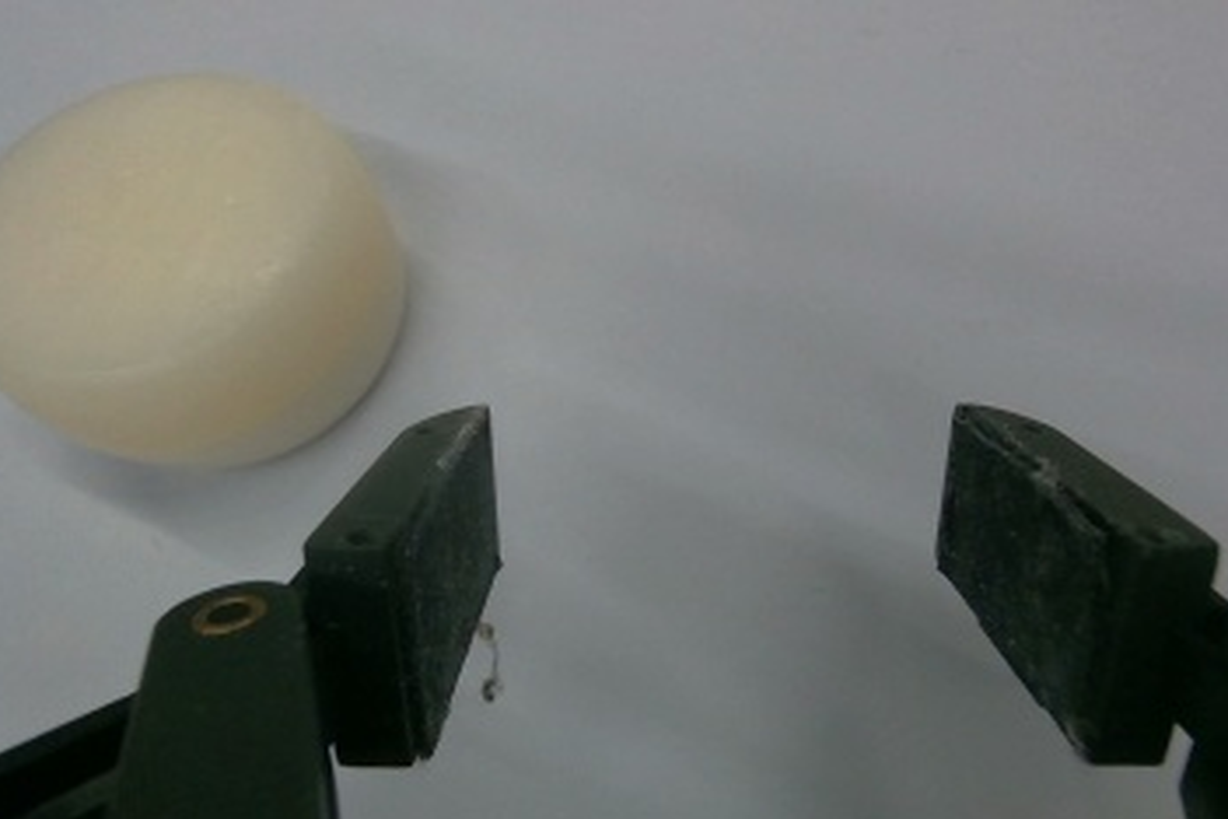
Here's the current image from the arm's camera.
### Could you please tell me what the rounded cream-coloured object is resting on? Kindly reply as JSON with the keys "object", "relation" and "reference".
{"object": "rounded cream-coloured object", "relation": "on", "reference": "plain whitish surface"}

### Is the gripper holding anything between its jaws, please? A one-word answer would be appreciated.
No

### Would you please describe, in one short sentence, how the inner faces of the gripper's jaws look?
They look dark and rough, with pale, dusty scuffs.

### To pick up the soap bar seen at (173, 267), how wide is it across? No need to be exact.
Roughly 7 cm.

